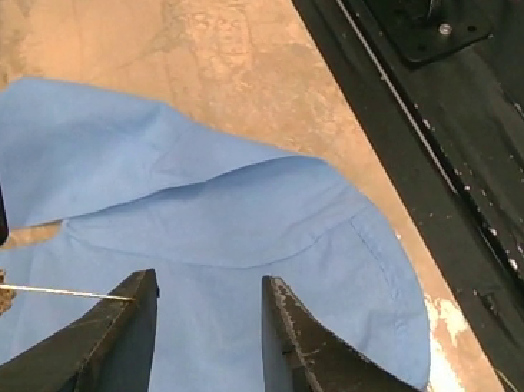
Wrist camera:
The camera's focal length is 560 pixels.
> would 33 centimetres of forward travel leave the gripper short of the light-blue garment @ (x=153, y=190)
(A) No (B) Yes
(A)
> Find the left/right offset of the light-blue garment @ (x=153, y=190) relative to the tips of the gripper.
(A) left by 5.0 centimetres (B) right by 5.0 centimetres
(A)
